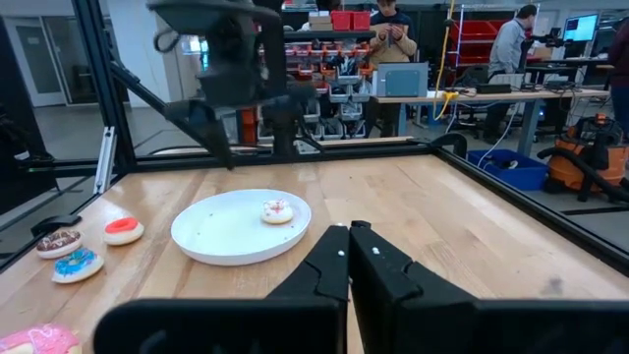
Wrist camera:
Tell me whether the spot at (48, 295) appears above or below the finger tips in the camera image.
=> In the camera image, the spot at (48, 295) is below the finger tips.
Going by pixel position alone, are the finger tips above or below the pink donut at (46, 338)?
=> The finger tips appear above the pink donut at (46, 338) in the image.
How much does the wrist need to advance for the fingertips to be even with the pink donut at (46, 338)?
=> To be level with the pink donut at (46, 338), the gripper must still advance 9.8 centimetres.
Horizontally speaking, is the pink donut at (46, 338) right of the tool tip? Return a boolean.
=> False
